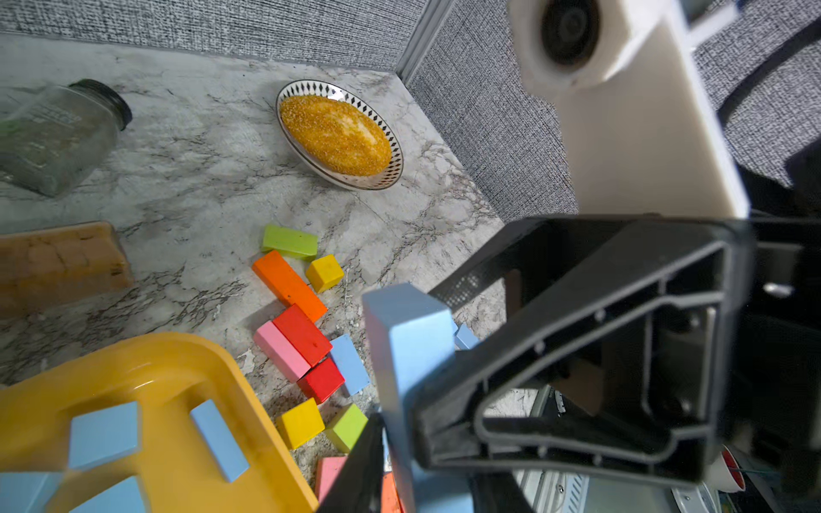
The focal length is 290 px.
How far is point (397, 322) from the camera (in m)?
0.067
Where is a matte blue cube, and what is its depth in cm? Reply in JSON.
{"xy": [107, 437], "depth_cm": 18.4}
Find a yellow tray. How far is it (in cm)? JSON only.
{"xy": [169, 371], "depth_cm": 23.1}
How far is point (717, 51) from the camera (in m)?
0.468
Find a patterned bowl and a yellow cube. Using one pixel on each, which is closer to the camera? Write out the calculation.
Patterned bowl: at (352, 184), depth: about 43.5 cm
Yellow cube: at (323, 273), depth: about 32.7 cm
Depths: 32.7 < 43.5
Closer: yellow cube
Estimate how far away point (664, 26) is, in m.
0.069
